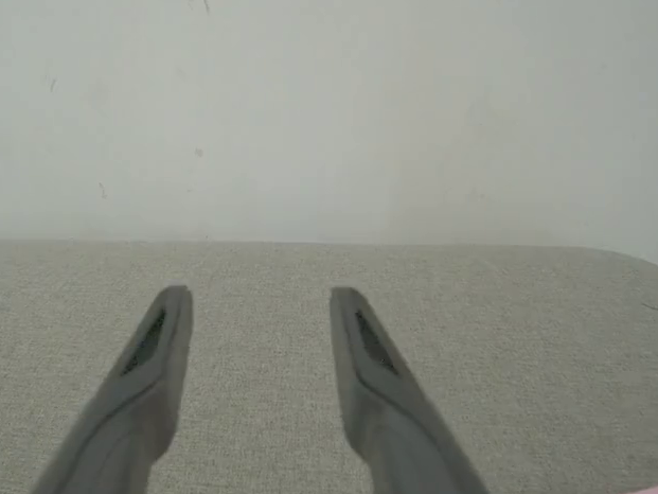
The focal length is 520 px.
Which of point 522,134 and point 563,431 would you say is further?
point 522,134

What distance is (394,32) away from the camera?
529 millimetres

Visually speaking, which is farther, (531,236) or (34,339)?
(531,236)

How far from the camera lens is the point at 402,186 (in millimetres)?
599

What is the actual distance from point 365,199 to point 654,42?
1.011ft

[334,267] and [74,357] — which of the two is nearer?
[74,357]

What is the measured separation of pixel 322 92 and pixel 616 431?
0.403 m

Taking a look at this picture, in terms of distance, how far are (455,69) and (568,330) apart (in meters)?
0.290

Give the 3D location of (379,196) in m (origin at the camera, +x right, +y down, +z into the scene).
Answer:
(0.058, -0.057, 0.605)

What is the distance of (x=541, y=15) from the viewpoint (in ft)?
1.713

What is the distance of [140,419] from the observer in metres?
0.078

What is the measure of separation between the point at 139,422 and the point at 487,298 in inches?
14.09

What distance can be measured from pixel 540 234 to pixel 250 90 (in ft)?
1.186

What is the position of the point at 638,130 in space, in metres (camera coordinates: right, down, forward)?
(0.312, -0.117, 0.567)

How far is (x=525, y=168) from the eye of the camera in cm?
58.7

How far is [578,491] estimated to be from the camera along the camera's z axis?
25.9 cm

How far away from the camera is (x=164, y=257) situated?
447 mm

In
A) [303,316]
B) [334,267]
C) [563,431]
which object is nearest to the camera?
[563,431]

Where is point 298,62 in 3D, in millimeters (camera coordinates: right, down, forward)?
(-31, -188, 542)

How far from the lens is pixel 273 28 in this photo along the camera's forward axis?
0.528 metres

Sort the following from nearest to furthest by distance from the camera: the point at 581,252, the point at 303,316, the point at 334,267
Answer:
the point at 303,316
the point at 334,267
the point at 581,252

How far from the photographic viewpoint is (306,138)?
1.889 feet

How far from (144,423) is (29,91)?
603 mm
